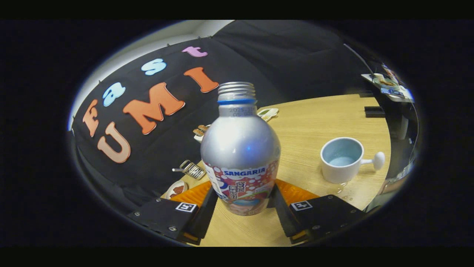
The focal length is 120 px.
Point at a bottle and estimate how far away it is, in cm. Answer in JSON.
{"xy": [241, 142], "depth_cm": 7.3}
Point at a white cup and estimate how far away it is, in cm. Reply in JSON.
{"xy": [334, 152], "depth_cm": 17.1}
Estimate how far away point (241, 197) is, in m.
0.088
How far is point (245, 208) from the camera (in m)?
0.099
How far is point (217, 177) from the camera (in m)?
0.082
